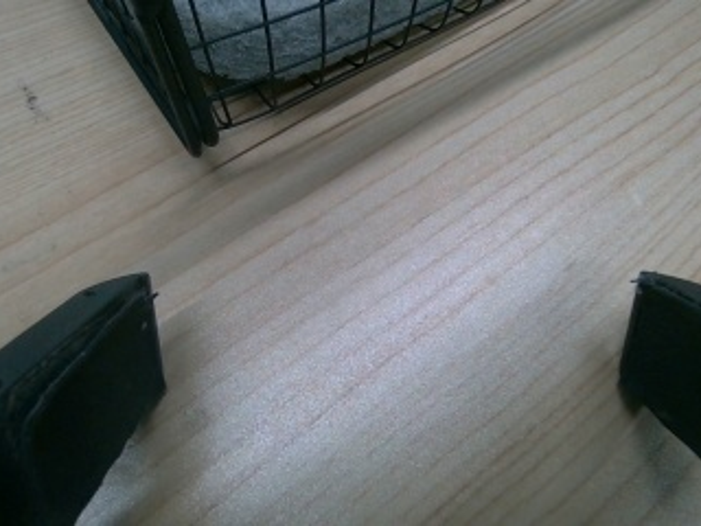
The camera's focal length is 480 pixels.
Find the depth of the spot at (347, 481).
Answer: 3.5in
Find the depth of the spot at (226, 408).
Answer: 3.7in
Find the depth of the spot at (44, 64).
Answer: 5.5in
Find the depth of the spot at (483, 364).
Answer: 3.9in
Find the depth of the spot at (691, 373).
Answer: 2.8in
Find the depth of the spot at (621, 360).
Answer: 3.8in
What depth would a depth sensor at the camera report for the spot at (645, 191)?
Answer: 4.7in
